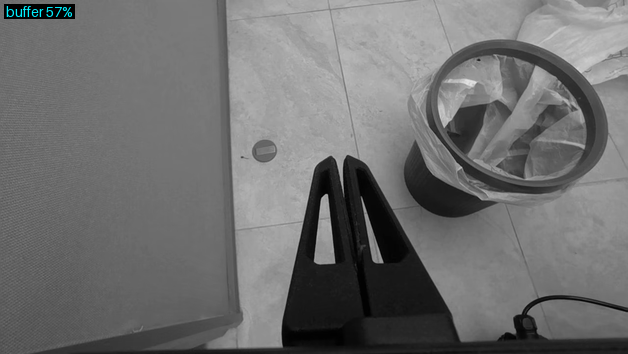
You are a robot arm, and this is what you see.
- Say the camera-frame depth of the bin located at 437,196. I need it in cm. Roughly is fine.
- 63 cm.
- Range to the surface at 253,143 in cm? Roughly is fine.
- 77 cm.
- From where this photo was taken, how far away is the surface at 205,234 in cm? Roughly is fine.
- 54 cm.
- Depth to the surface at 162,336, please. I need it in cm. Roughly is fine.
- 33 cm.
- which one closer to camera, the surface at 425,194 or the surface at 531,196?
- The surface at 531,196.
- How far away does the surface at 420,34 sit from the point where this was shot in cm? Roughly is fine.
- 89 cm.
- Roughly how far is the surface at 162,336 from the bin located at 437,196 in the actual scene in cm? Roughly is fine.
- 52 cm.
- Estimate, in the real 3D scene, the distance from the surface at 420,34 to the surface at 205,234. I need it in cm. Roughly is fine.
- 78 cm.
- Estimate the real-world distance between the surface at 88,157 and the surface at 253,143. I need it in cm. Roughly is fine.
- 51 cm.
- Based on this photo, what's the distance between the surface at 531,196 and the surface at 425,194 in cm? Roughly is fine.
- 23 cm.
